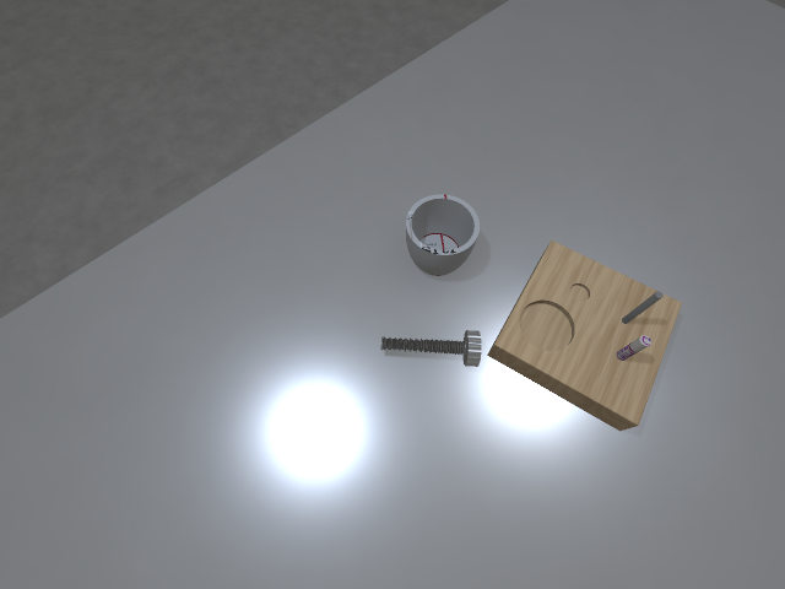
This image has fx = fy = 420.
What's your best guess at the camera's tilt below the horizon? 64 deg
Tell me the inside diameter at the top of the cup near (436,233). 2 in
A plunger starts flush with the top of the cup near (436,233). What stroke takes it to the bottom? 2 in
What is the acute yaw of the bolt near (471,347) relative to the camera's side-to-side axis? 3 deg
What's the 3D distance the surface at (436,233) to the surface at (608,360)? 7 in
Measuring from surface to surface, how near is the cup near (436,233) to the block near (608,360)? 2 in
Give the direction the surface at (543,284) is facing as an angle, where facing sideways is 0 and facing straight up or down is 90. 90 deg
